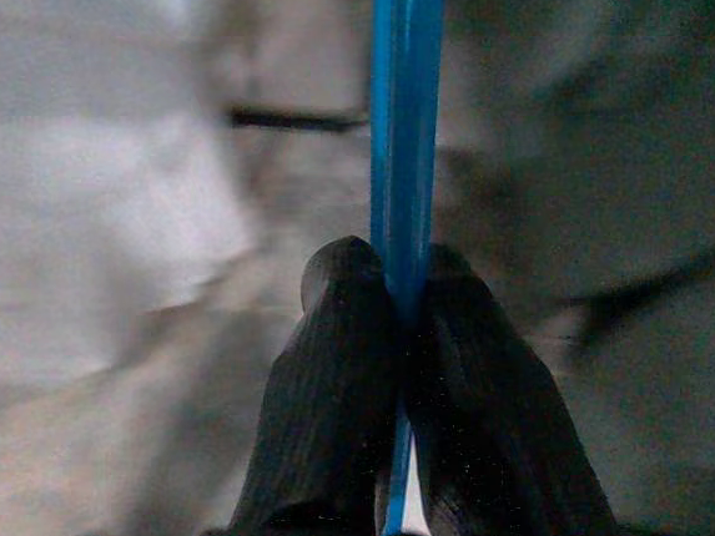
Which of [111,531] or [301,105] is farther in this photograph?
[301,105]

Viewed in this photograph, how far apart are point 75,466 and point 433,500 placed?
73.3cm

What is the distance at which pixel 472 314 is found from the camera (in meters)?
0.07

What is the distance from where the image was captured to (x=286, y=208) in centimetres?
76.5

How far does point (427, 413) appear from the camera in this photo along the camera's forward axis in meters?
0.07

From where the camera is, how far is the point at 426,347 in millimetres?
73

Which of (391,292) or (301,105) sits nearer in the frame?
(391,292)

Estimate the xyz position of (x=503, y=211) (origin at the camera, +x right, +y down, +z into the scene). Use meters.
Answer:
(0.221, -0.086, 0.768)

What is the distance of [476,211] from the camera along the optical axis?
76.6cm

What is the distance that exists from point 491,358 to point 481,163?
760 millimetres

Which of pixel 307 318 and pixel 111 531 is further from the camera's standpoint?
pixel 111 531

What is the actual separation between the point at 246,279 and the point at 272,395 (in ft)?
2.27

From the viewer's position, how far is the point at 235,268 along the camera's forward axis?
743mm

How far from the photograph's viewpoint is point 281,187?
77.4 cm

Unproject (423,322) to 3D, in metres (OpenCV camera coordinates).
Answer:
(0.010, 0.008, 0.074)

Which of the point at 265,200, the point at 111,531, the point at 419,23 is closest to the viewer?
the point at 419,23

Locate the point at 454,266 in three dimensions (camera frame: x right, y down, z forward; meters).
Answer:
(0.015, 0.000, 0.081)

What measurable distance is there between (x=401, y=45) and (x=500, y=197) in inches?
29.25

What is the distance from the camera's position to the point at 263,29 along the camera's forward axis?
2.739ft

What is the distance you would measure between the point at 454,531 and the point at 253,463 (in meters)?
0.03

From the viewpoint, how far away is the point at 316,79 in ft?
2.66

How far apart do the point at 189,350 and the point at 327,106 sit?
428 millimetres

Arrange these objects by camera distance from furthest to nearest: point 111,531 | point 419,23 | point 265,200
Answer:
point 265,200 > point 111,531 > point 419,23
